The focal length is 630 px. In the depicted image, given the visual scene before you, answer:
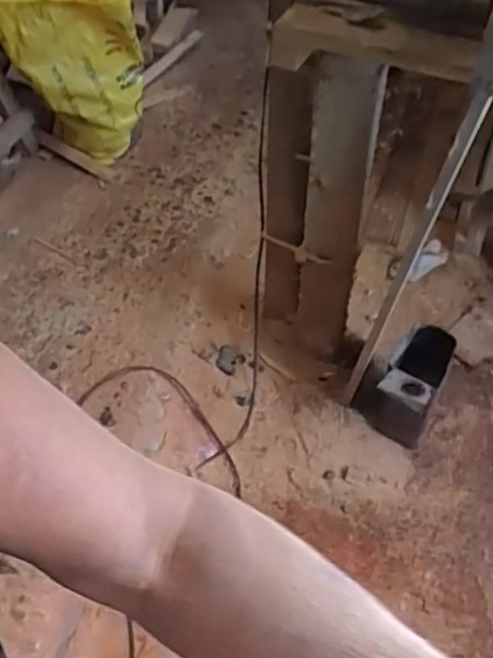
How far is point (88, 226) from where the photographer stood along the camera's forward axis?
1654mm

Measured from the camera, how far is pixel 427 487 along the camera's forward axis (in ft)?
4.648

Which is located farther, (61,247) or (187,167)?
(187,167)

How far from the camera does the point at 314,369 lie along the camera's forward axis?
1.542 metres

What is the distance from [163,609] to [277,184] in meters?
1.080

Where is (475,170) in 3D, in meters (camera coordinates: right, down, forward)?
(0.690, -0.477, 1.859)

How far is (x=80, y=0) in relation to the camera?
145.9 centimetres

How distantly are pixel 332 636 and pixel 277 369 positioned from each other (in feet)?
4.011

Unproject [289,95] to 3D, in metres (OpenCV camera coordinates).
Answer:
(0.074, -0.403, 1.060)

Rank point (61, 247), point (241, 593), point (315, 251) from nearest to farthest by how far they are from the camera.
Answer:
point (241, 593) → point (315, 251) → point (61, 247)

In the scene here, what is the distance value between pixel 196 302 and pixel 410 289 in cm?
63.4

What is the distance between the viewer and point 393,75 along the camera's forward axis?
7.207 ft

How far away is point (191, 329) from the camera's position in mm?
1528

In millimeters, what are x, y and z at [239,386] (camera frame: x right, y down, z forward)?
(-15, 134, 1495)

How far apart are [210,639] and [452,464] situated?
4.075ft

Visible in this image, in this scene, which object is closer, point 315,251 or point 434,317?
point 315,251

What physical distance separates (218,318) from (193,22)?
1226 mm

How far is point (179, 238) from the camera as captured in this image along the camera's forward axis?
1.682m

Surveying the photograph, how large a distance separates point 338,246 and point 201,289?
51.5 cm

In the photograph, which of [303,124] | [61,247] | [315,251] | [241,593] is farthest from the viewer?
[61,247]

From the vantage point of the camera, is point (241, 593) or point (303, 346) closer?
point (241, 593)

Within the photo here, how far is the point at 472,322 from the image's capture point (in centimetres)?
170.2

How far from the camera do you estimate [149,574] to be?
1.046ft
